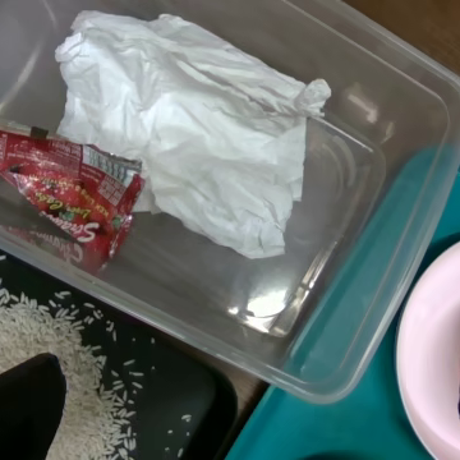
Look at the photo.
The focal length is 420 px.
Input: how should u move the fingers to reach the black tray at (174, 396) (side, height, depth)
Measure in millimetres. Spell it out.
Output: Sixty millimetres left, one hundred forty-nine millimetres down, one hundred thirty millimetres forward
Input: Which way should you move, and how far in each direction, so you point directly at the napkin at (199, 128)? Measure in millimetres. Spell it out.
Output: Forty-two millimetres left, thirteen millimetres up
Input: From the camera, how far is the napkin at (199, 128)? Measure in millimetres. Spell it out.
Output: Two hundred seventy-three millimetres
